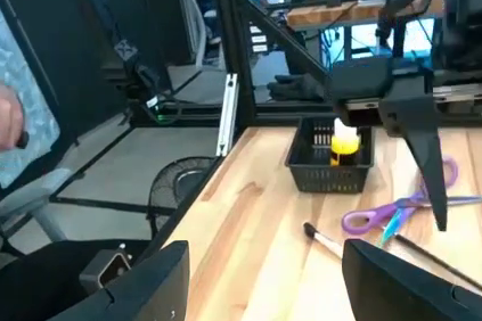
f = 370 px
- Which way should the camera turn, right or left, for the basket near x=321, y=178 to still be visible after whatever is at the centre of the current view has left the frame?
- Right
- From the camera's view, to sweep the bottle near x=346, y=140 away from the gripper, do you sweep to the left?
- No
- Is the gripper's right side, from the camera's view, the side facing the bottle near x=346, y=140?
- Yes
